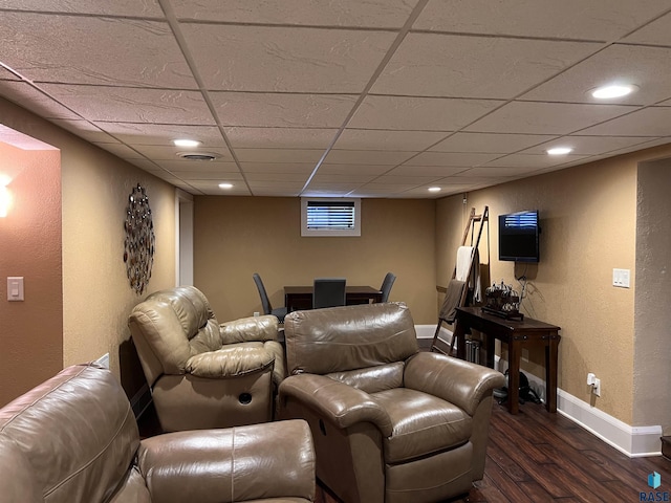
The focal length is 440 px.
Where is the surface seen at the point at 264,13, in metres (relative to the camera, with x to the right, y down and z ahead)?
(-0.18, -0.61, 1.14)

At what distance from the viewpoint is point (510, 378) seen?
12.2 ft

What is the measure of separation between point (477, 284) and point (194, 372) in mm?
3342

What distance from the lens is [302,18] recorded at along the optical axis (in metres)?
1.17

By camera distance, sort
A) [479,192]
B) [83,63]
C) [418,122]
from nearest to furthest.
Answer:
[83,63] < [418,122] < [479,192]

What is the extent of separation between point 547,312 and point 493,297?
55 centimetres

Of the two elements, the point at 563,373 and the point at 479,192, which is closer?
the point at 563,373

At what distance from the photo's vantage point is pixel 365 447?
2.22 m

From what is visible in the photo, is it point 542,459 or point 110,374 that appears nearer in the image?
point 110,374

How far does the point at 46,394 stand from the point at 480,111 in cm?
203

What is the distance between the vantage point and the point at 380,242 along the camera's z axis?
22.1ft

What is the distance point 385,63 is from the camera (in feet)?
4.81

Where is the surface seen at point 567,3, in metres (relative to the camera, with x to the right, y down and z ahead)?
(0.57, -0.61, 1.09)

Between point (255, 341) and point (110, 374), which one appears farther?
point (255, 341)

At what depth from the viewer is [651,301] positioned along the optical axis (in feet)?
9.89

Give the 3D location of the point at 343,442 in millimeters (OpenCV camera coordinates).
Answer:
(40, 969, 2242)

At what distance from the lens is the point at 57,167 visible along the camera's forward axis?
92.7 inches

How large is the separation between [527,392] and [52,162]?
4059 millimetres

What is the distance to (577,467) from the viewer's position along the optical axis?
2.83m

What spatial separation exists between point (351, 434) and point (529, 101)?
174cm

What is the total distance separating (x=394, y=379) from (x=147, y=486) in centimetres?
183

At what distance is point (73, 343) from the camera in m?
2.54

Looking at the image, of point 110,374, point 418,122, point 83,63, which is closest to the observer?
point 83,63
